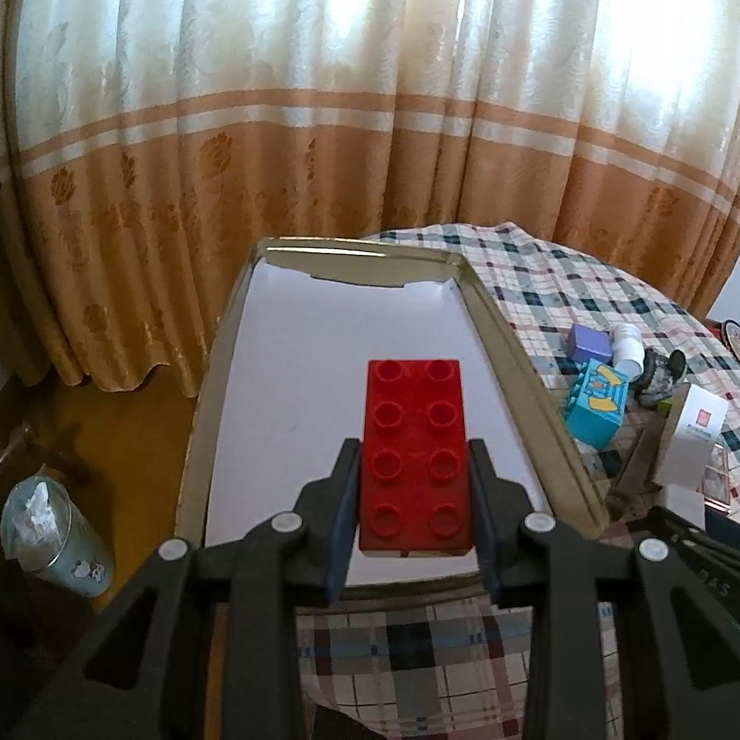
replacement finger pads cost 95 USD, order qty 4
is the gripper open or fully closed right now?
It's partly open, with its fingers closed around an object.

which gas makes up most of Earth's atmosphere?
nitrogen

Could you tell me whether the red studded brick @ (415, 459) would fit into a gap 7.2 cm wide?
yes

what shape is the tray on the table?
rectangular with rounded corners

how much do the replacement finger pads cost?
The replacement finger pads cost 95 USD.

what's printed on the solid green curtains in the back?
The curtains aren't solid green, they're pale on top and orange-brown below.

